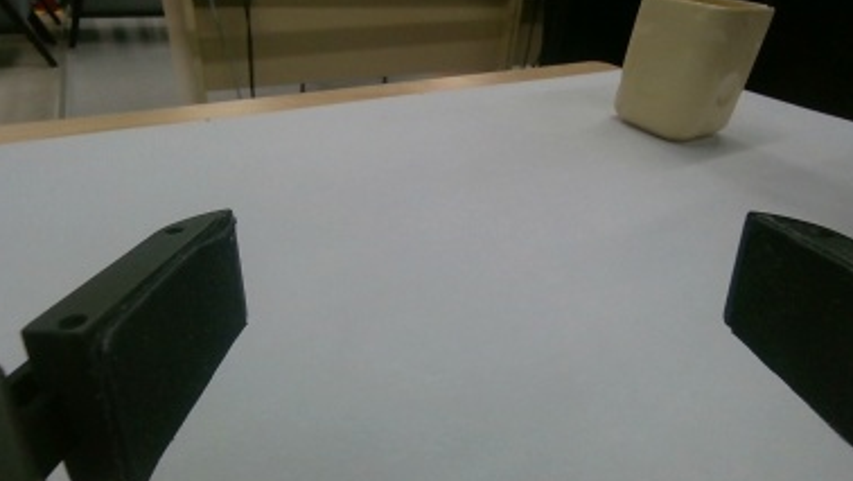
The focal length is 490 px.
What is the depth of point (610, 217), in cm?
30.8
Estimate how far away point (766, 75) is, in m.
0.840
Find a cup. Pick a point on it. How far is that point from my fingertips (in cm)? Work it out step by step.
Where the fingertips would meet: pixel (477, 230), depth ≈ 11.2 cm
Cup: pixel (698, 37), depth ≈ 37.9 cm
Forward = object depth - fingertip depth = 37.9 - 11.2 = 26.7 cm
Right of the fingertips ≈ 19.7 cm
Down from the fingertips ≈ -14.6 cm
Total distance = sqrt(forward^2 + right^2 + down^2) = sqrt(26.7^2 + 19.7^2 + (-14.6)^2) = 36.3 cm
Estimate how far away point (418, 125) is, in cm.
41.1
